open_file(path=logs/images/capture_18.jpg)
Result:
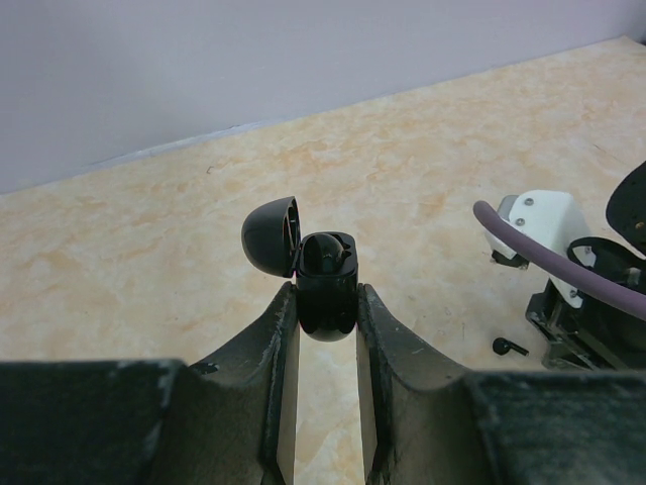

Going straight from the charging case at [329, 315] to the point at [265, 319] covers 1.0 inches.
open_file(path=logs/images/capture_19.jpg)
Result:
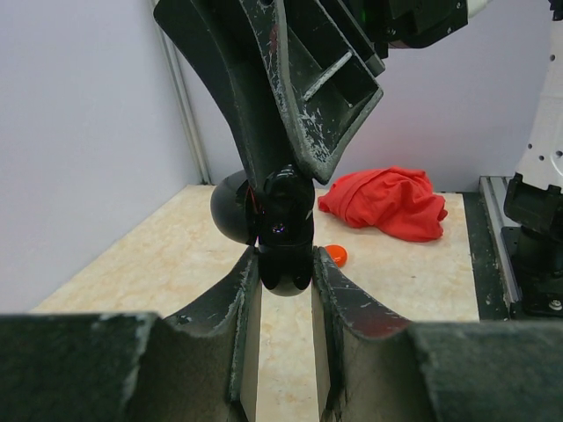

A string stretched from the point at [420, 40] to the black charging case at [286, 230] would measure 8.1 inches.
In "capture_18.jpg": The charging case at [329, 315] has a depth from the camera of 5.0 inches.
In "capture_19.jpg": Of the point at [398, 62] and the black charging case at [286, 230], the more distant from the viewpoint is the point at [398, 62].
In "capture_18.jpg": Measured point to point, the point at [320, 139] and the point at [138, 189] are 10.6 inches apart.
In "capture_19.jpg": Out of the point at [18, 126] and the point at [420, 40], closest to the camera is the point at [420, 40].
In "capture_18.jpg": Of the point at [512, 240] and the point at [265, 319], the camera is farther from the point at [512, 240].
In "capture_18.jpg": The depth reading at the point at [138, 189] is 21.7 inches.
